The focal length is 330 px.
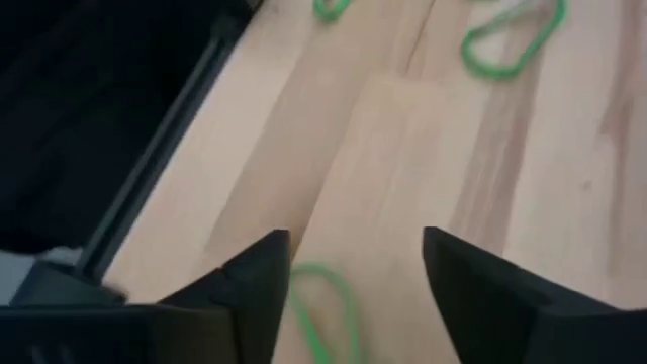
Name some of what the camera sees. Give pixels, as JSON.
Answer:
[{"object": "green rubber band", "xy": [326, 315]}]

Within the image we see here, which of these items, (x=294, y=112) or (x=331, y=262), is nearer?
(x=331, y=262)

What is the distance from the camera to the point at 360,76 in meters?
0.201

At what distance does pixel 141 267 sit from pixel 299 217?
89 mm

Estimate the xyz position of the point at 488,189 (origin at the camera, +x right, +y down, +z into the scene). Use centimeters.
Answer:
(8.4, 0.3, 16.8)

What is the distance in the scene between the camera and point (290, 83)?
205 mm

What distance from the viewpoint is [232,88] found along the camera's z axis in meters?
0.208

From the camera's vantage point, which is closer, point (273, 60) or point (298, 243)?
point (298, 243)

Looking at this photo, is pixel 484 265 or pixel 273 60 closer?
pixel 484 265

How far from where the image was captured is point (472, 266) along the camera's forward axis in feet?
0.242

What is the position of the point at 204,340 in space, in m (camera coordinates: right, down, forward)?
(-0.018, 0.023, 0.048)

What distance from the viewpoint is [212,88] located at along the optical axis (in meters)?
0.210

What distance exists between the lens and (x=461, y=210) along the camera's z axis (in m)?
0.166

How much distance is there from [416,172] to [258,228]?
3.52 inches

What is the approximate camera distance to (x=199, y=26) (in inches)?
8.93

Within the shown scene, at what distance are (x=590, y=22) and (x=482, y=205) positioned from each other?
0.140 metres

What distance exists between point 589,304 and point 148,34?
0.278 meters

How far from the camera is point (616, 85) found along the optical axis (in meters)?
0.181
